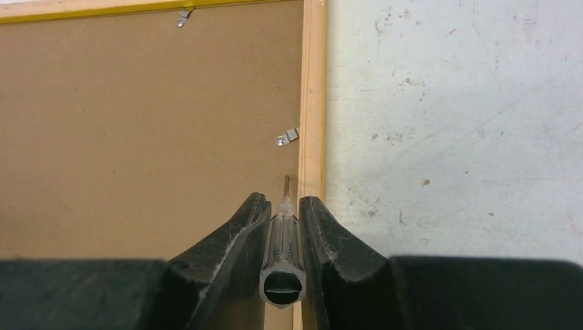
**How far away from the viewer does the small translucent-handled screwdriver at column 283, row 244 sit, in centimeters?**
About 11.2 centimeters from the camera.

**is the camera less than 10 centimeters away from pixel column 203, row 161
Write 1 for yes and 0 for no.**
0

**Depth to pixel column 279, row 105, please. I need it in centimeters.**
Close to 24.5 centimeters.

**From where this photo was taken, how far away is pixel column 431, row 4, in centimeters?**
25.4 centimeters.

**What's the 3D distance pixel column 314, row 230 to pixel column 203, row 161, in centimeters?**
~15.9 centimeters

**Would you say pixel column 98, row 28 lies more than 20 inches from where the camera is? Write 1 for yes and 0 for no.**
0

